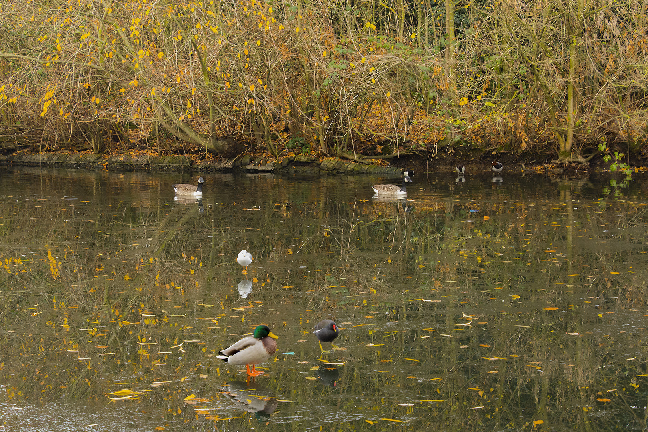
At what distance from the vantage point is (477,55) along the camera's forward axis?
46.8 metres

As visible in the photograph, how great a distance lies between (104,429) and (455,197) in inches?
1052

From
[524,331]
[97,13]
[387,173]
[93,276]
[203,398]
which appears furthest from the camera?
[387,173]

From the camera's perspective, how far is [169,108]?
50.4 m

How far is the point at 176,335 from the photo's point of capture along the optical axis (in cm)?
1366

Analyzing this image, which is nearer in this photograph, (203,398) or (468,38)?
(203,398)

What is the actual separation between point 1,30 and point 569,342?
43.1m

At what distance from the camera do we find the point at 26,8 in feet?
151

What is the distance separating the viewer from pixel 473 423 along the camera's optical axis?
9922mm

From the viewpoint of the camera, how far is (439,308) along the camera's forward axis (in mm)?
15320

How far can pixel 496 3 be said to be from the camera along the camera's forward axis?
137ft

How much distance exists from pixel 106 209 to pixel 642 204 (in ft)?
40.5

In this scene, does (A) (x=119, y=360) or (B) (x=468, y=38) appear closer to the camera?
(A) (x=119, y=360)

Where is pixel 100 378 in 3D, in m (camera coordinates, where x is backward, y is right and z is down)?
(-11.55, -1.88, 1.37)

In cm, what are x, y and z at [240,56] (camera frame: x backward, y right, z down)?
(-4447, -271, -515)

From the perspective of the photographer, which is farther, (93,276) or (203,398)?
(93,276)

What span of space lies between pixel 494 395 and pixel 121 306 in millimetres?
6243

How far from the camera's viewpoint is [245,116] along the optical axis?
50875 millimetres

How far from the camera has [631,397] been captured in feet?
34.7

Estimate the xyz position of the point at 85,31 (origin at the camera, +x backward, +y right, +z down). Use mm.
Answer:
(-44781, -7782, -5998)

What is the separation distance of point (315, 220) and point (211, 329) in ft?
47.2

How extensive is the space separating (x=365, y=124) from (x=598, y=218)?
25.5m

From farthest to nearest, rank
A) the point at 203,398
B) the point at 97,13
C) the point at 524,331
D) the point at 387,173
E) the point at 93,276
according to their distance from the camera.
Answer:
the point at 387,173 > the point at 97,13 > the point at 93,276 > the point at 524,331 > the point at 203,398
